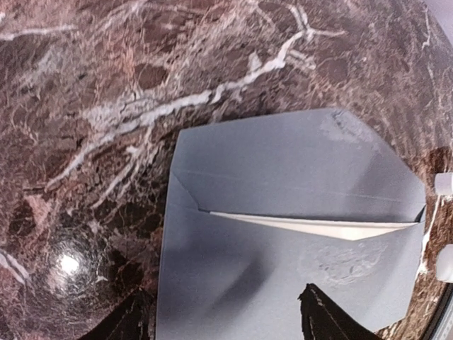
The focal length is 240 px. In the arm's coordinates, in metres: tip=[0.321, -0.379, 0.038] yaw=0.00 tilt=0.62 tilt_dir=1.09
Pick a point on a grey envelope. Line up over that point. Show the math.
Grey envelope: pixel (233, 278)
Going straight down, the gripper lands at: (214, 286)
Gap right in the image ≈ 0.010 m
Gap up in the image ≈ 0.003 m
Image right, in the arm's axes = (cos(yaw), sin(yaw)) = (cos(0.00), sin(0.00)) = (1.000, 0.000)
Image up, in the arm's axes = (-sin(yaw), cos(yaw)) = (0.000, 1.000)
Move = gap right × image right + gap up × image up = 0.010 × (1.000, 0.000) + 0.003 × (0.000, 1.000) = (0.010, 0.003) m
New position = tip + move = (0.321, -0.379) + (0.010, 0.003) = (0.331, -0.376) m
Length of the move = √(0.010² + 0.003²) = 0.010 m
Lined up before moving (within 0.02 m)? 0.010 < 0.02, so yes
